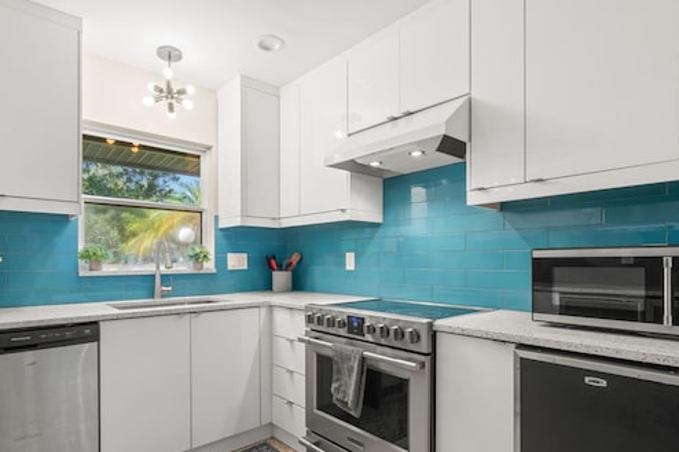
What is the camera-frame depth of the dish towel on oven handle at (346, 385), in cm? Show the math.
Edges: (349, 345), (348, 413)
True size across the view ≈ 35.4 cm
Size in the image = √((349 - 348)² + (413 - 345)²) = 68 px
Focal length ≈ 390 px
Distance = focal length · true size / size in the image = 390 · 35.4 / 68 = 203.0 cm
